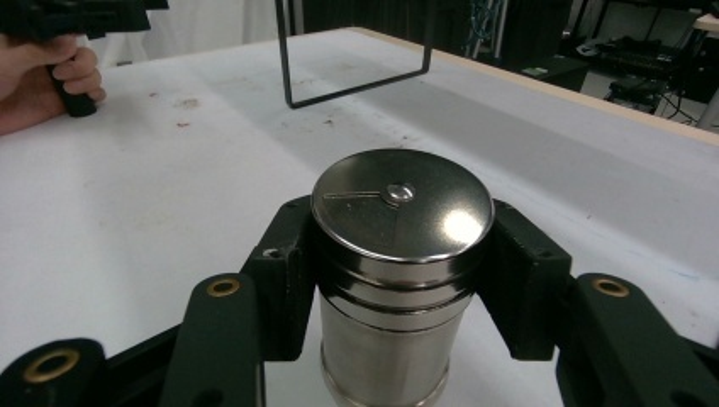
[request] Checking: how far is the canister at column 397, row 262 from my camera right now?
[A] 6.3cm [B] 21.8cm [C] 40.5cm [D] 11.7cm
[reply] A
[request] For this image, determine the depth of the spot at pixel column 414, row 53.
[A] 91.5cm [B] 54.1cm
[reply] B
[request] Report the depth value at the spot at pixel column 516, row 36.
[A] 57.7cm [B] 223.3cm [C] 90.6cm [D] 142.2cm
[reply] B
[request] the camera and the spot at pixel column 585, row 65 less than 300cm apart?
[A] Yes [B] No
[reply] A
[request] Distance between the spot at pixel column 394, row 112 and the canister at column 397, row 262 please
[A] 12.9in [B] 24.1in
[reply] A
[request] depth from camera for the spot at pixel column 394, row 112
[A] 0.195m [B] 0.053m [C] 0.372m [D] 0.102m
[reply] C
